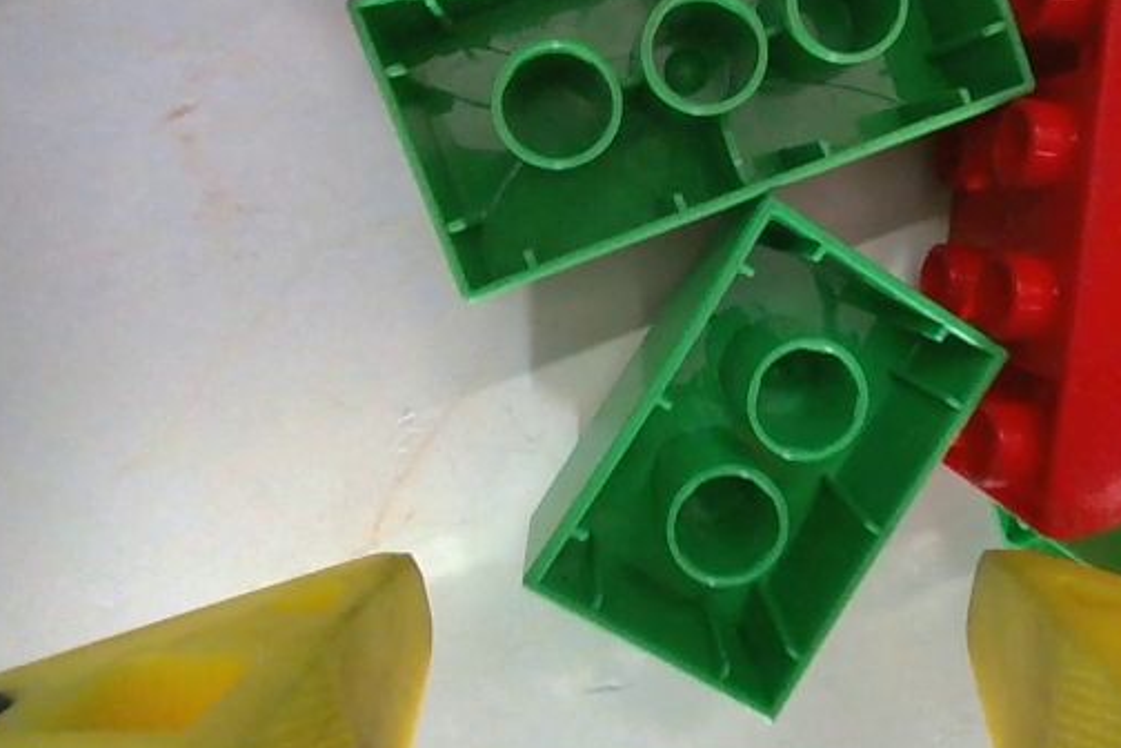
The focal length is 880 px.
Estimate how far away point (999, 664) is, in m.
0.086
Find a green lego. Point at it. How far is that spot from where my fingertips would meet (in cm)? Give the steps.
Where the fingertips would meet: pixel (698, 598), depth ≈ 9.4 cm
Green lego: pixel (759, 546), depth ≈ 9.4 cm
Ahead = object depth - fingertip depth = 9.4 - 9.4 = 0.0 cm
Right of the fingertips ≈ 0.7 cm
Down from the fingertips ≈ -0.5 cm
Straight-line distance = √(ahead² + right² + down²) = √(0.0² + 0.7² + (-0.5)²) = 0.9 cm
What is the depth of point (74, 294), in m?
0.104
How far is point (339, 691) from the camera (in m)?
0.074
